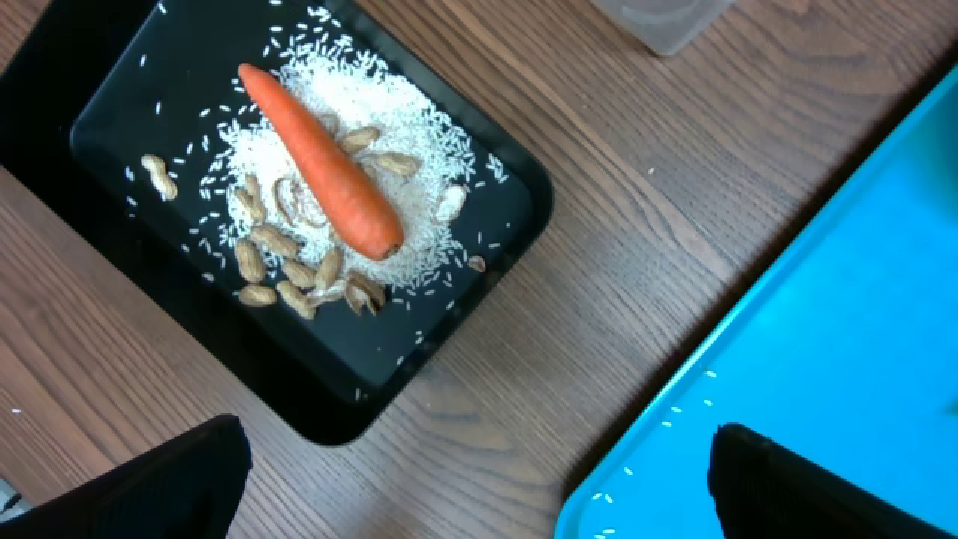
Query: how far is the black tray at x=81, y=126 in front of gripper along the direction its pointing
Result: Roughly 23cm
Query: What's the left-right and up-down distance between where the gripper is pointing and the black tray?
Result: Left 24cm, up 2cm
Query: Is the gripper pointing at the carrot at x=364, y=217 tightly enough, meaning within 3cm? Write 1 for yes and 0 for no.
Result: 0
Query: How far back from the lens is the carrot?
Result: Roughly 24cm
